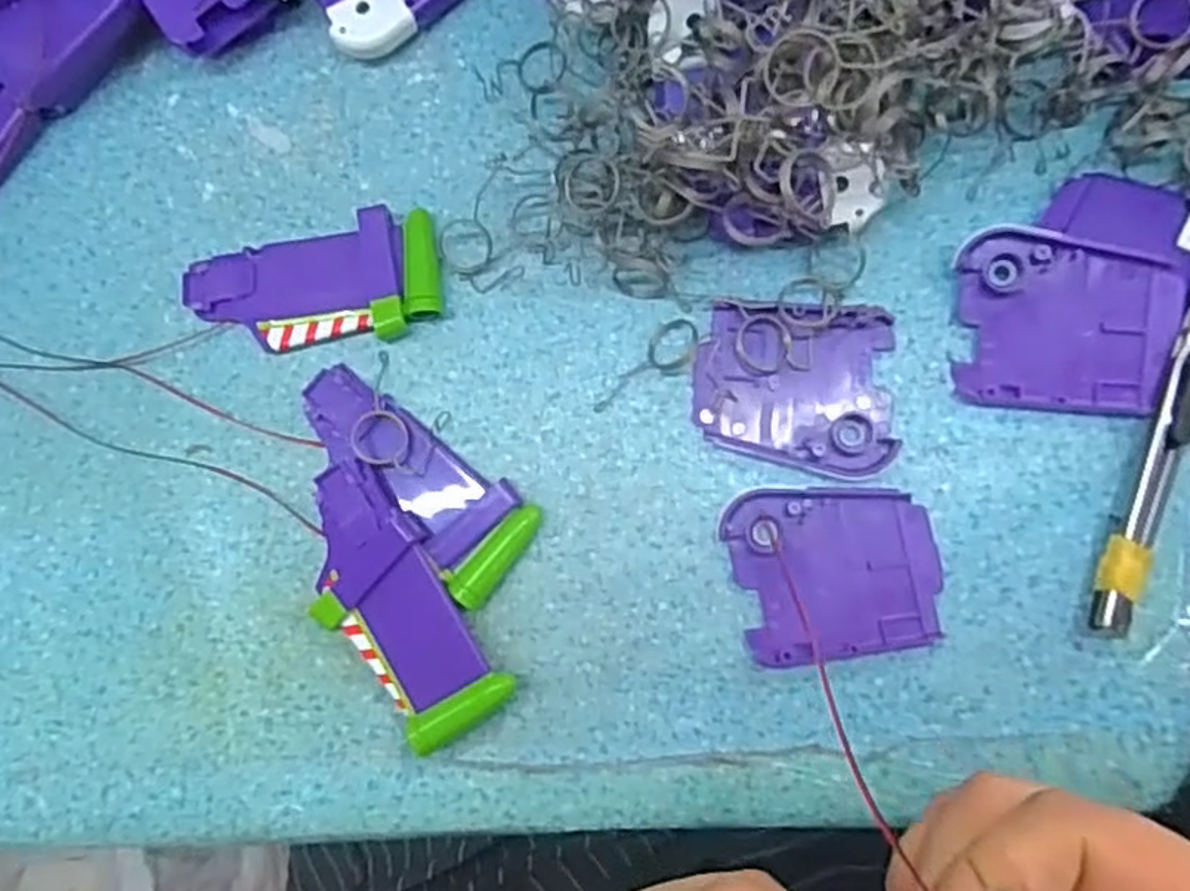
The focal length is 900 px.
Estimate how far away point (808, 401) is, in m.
0.282
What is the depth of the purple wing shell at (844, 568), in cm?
27.4
